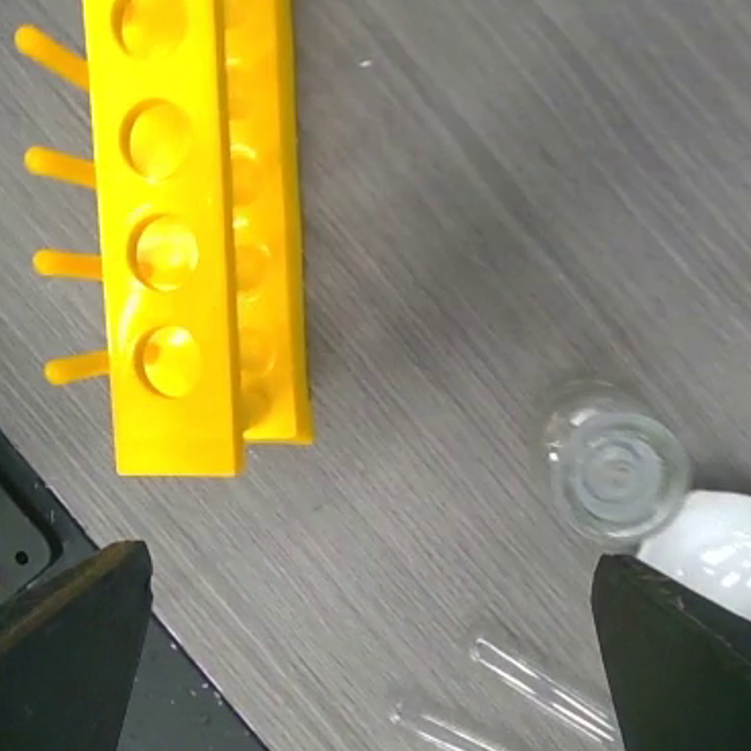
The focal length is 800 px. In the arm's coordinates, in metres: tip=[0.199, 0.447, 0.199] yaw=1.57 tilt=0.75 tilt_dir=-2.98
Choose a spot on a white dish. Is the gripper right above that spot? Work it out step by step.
White dish: pixel (731, 545)
Spot straight below the gripper: (440, 455)
Offset right in the picture ≈ 0.110 m
Offset up in the picture ≈ -0.030 m
Picture right, in the arm's axes = (cos(yaw), sin(yaw)) = (cos(1.57), sin(1.57)) = (0.001, 1.000)
Picture up, in the arm's axes = (-sin(yaw), cos(yaw)) = (-1.000, 0.001)
Move = offset right × picture right + offset up × picture up = 0.110 × (0.001, 1.000) + (-0.030) × (-1.000, 0.001) = (0.030, 0.110) m
Goal = tip + move = (0.199, 0.447) + (0.030, 0.110) = (0.229, 0.557) m
Distance to move = √(0.030² + 0.110²) = 0.114 m
Lined up (within 0.02 m)? 0.114 ≥ 0.02, so no
